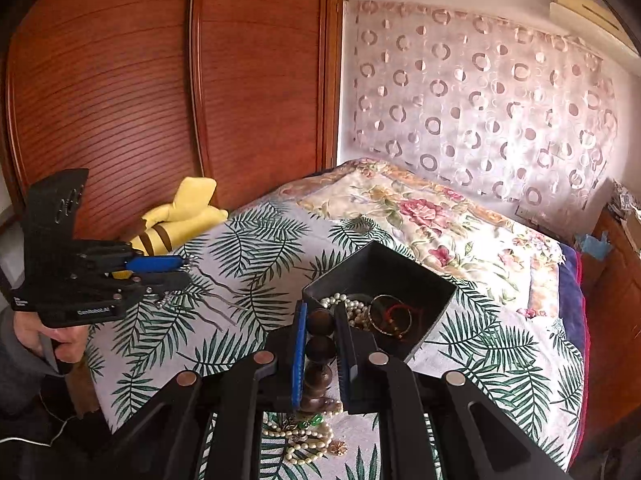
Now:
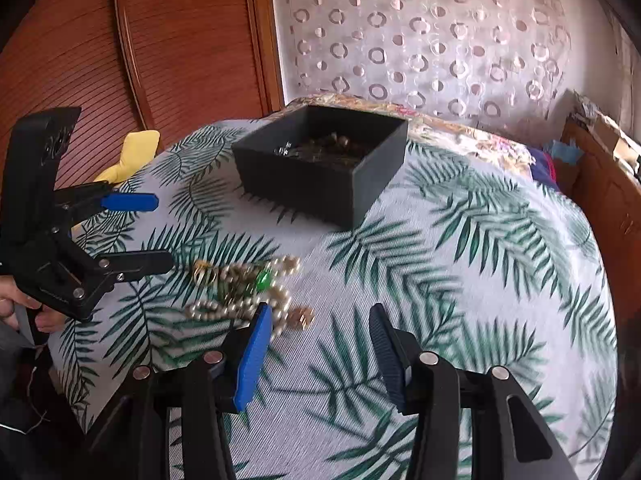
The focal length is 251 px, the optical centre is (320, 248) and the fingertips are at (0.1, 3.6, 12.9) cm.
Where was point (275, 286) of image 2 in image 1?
[323, 422]
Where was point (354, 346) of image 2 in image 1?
[368, 470]
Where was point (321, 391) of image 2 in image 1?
out of view
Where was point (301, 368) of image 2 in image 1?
[331, 479]
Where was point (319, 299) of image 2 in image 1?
[352, 437]
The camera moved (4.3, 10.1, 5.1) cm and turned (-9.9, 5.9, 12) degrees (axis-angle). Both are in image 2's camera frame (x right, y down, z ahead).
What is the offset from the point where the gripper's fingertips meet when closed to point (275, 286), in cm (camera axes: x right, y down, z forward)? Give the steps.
Same point in image 1: (323, 422)
Lens distortion: too large to triangulate
Depth ≈ 16.7 cm
Right of the camera = (x − centre x) × depth ÷ focal length = (275 − 320) × 16.7 ÷ 251 = -3.0 cm
Down from the camera = (y − centre y) × depth ÷ focal length = (286 − 248) × 16.7 ÷ 251 = 2.5 cm
From the fingertips = (right, down, depth) − fingertips = (-3.0, 2.5, 16.7) − (0.1, 3.6, 12.9) = (-3.1, -1.1, 3.8) cm
Is that point where the fingertips would close? no
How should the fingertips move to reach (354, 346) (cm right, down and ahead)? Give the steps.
Same point in image 1: (368, 470)
Lens distortion: too large to triangulate
Depth ≈ 14.1 cm
Right of the camera ≈ 2.1 cm
Down from the camera ≈ 5.9 cm
From the fingertips = (right, down, depth) − fingertips = (2.1, 5.9, 14.1) − (0.1, 3.6, 12.9) = (2.0, 2.3, 1.2) cm
Is that point where the fingertips would close? no
